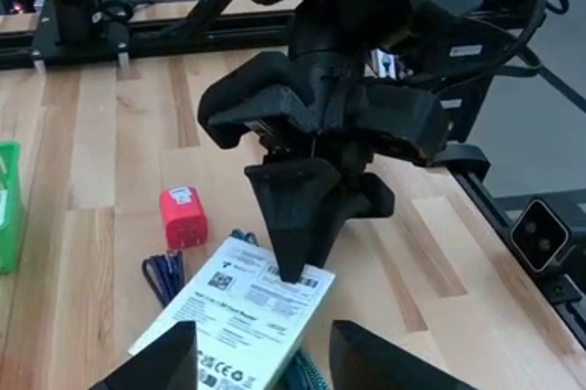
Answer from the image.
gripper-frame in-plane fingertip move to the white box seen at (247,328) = right: 4 millimeters and down: 87 millimeters
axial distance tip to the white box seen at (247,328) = 172 millimeters
